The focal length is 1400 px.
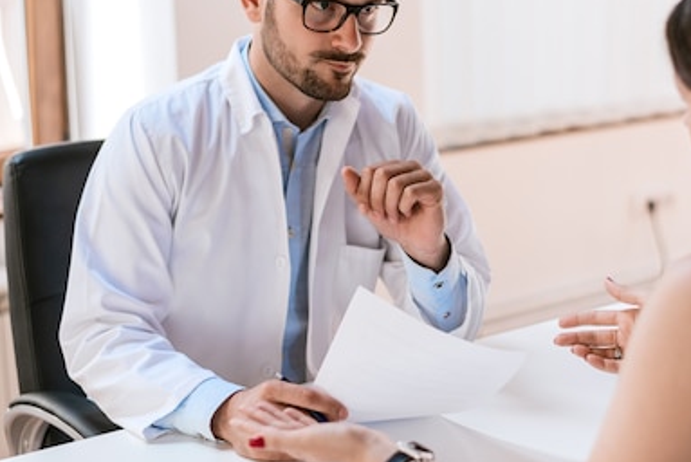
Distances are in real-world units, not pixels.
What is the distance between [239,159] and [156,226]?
169mm

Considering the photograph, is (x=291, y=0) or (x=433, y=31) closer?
(x=291, y=0)

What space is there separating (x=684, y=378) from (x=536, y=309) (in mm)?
3157

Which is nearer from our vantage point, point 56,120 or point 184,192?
point 184,192

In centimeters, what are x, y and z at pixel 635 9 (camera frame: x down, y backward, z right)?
(-69, -432, 90)

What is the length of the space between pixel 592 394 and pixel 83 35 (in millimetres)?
1994

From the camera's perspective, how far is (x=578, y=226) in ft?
14.3

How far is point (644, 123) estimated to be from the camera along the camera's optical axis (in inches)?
175

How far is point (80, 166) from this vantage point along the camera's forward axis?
2.16 m

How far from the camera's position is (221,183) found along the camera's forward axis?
2076mm

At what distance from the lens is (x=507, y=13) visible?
13.3 feet

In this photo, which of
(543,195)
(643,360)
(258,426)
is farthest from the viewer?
(543,195)

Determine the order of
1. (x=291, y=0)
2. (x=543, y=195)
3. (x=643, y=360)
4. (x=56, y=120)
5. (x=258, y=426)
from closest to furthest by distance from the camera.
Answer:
(x=643, y=360), (x=258, y=426), (x=291, y=0), (x=56, y=120), (x=543, y=195)

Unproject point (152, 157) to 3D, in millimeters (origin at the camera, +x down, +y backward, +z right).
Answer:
(-106, -2034, -279)

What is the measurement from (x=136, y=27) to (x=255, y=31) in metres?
1.24

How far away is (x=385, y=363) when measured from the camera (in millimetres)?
1625

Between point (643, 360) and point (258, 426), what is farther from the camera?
point (258, 426)

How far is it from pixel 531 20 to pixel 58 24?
1417 millimetres

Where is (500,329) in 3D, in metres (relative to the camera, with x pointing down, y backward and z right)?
(0.29, -4.16, 0.46)

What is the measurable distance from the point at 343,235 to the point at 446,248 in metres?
0.19

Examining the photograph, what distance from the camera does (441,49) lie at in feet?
13.0

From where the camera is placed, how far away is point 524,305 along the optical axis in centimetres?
420

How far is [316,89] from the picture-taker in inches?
81.6
